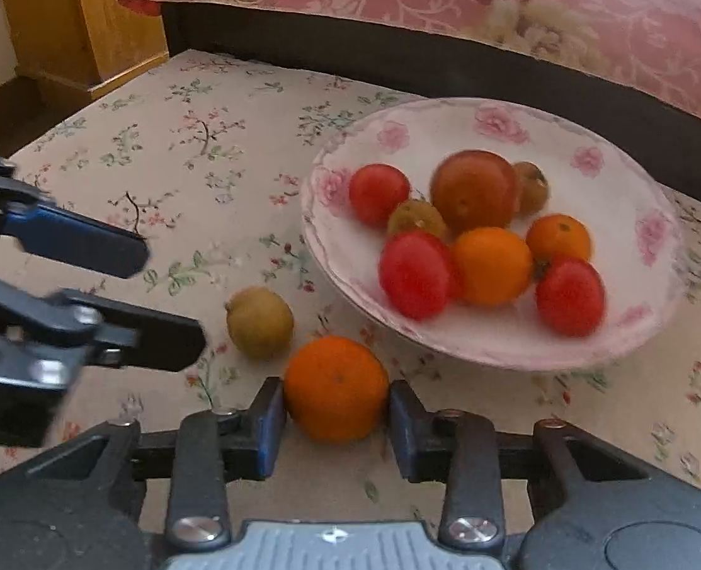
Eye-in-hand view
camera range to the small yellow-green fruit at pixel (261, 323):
173 mm.
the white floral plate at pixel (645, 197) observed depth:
204 mm.
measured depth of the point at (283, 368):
183 mm.
